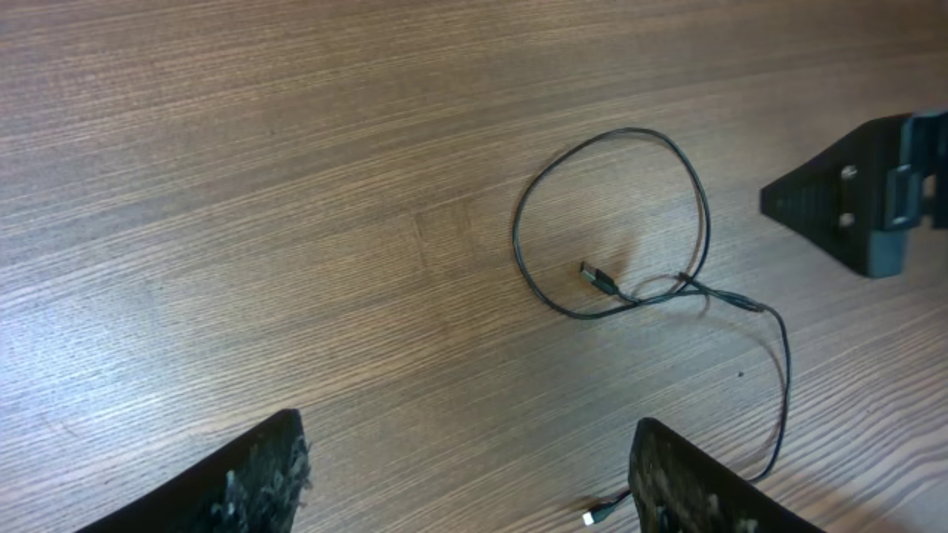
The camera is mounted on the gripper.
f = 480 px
<question>Where's the small plug at (x=590, y=273) relative to the claw, left or right? Reply in plain English.</question>
<answer>From what I can see, right.</answer>
<question>How much farther forward along the gripper's pointing direction is the small plug at (x=590, y=273) than the fingertips? Reply in plain English.</question>
<answer>Something like 252mm.</answer>
